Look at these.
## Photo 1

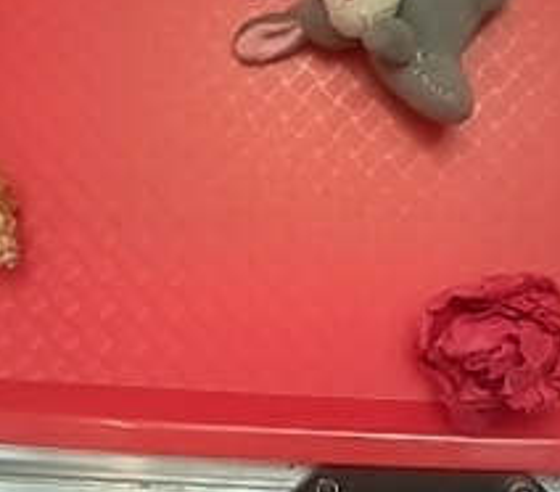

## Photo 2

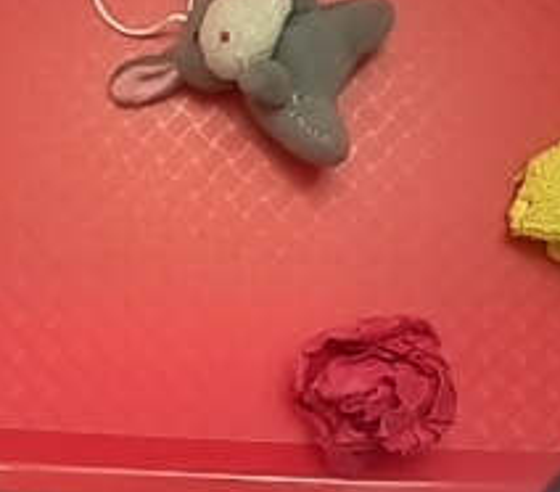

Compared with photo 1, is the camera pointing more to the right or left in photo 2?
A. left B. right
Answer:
B
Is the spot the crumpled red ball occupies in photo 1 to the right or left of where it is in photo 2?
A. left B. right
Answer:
B
